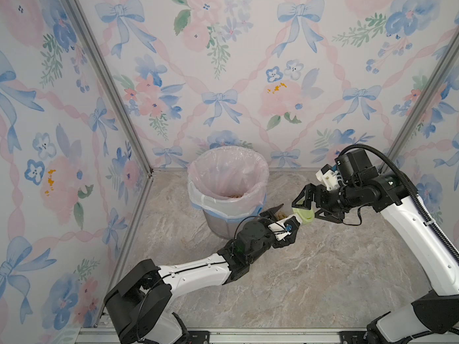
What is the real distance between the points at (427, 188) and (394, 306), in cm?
47.5
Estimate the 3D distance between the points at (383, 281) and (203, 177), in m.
0.76
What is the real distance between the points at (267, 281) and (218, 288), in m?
0.17
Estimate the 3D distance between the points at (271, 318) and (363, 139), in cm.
86.7
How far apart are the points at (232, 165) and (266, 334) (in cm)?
59.1
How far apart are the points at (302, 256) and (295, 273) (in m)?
0.07
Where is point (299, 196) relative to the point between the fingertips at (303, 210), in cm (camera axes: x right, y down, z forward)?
-2.0, -3.9, -5.0
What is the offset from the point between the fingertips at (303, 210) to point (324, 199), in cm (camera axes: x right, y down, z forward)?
3.5, -3.1, -9.2
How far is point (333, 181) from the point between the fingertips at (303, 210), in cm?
11.8
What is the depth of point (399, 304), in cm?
83.8
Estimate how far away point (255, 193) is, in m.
0.78
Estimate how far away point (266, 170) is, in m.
0.84
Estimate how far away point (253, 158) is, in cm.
88.9
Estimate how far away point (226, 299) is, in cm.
84.6
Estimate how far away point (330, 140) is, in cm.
113.8
